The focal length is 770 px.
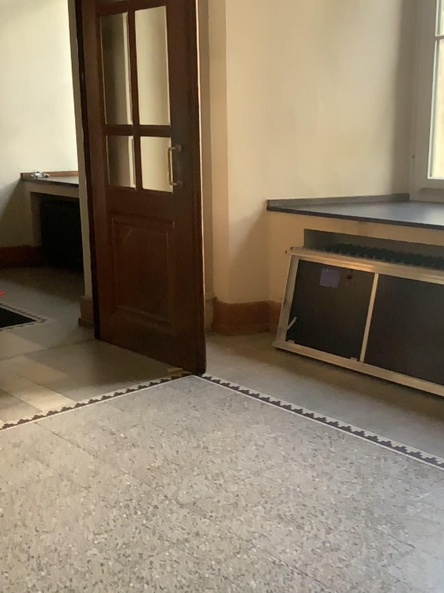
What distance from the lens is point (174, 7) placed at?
13.9ft

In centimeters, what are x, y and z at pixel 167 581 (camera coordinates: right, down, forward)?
(-18, 93, 252)

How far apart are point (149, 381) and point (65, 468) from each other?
3.79ft

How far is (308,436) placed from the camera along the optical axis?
3683mm

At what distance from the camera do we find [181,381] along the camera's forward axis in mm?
4454

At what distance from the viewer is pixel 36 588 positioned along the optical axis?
250 cm

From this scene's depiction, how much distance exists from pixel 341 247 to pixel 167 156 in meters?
1.24

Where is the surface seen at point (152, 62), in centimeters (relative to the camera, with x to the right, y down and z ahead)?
(-41, -138, 456)

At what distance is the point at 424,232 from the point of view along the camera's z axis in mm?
4531

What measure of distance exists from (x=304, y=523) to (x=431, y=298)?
185cm

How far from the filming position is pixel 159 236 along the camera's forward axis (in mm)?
4639

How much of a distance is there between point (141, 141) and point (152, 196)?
0.35m

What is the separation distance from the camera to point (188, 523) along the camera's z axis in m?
2.89

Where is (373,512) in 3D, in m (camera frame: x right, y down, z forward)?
(0.58, 0.83, 2.94)

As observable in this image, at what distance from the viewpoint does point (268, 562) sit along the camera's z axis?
8.57 feet

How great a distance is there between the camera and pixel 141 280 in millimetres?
4839
